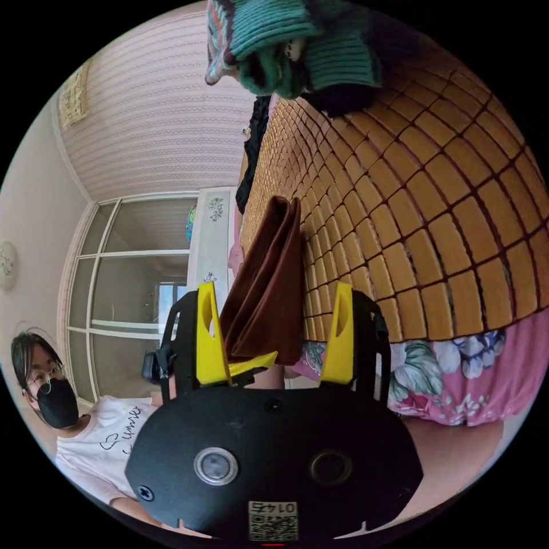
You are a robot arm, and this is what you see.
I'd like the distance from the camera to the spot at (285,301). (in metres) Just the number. 0.209
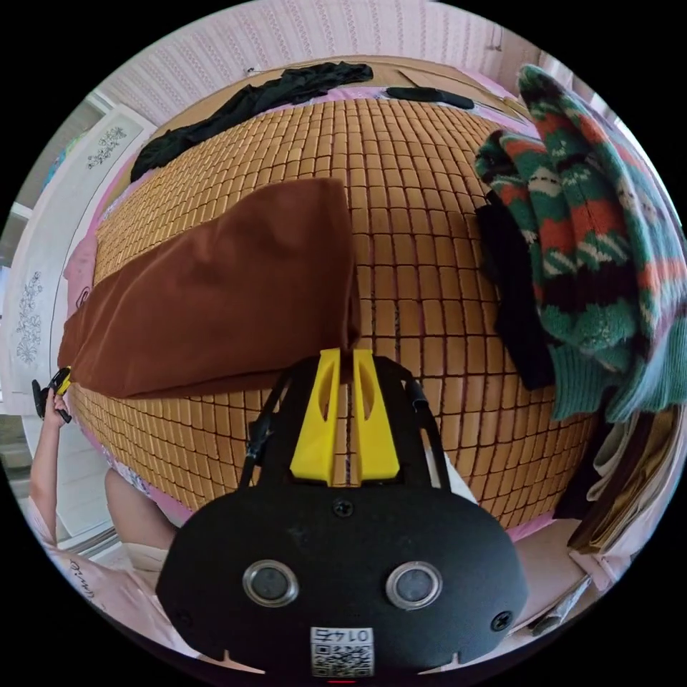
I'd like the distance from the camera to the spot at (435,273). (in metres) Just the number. 0.166
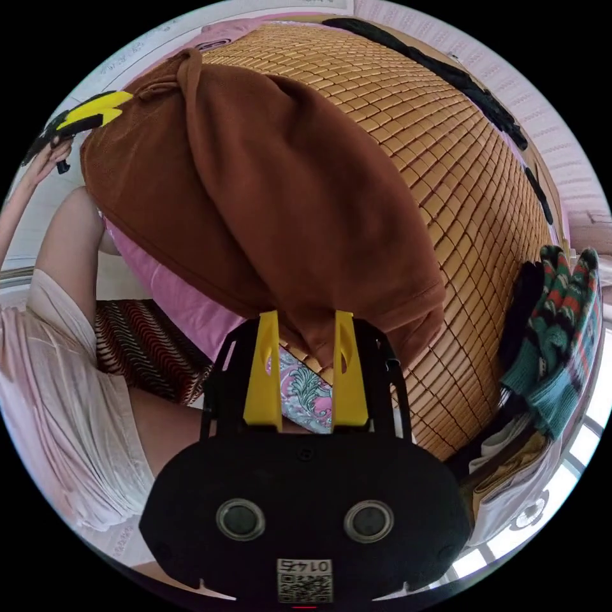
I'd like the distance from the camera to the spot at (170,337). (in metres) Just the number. 0.349
